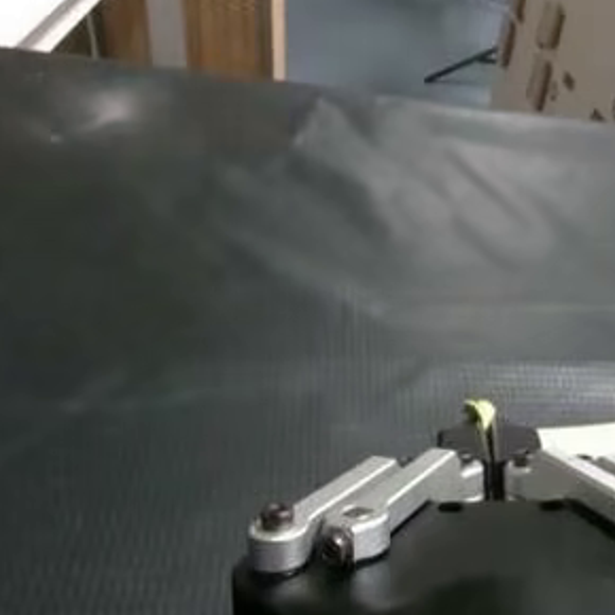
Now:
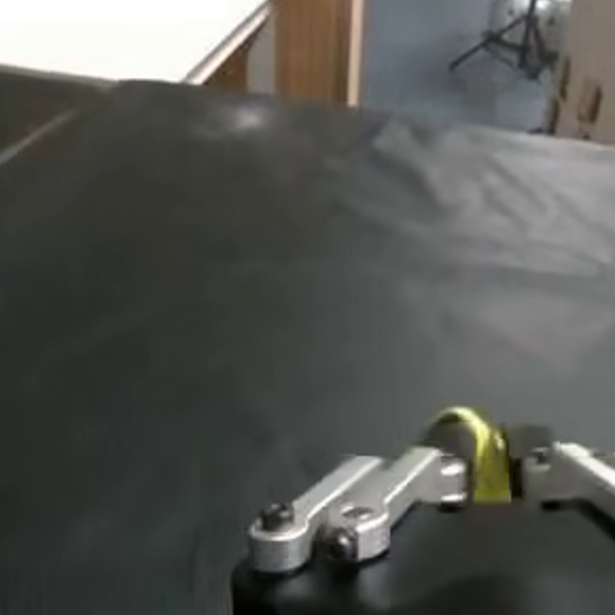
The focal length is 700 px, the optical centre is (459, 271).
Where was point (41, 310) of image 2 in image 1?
out of view
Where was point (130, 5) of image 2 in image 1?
out of view
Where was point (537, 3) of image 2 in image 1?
out of view
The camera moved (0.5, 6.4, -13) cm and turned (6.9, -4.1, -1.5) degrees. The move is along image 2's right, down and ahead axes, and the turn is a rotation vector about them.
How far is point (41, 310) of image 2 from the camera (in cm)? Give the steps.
Match in image 1: out of view, so can't triangulate
Depth ≈ 30.5 cm
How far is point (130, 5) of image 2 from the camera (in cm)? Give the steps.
Match in image 1: out of view, so can't triangulate
Depth ≈ 73.5 cm
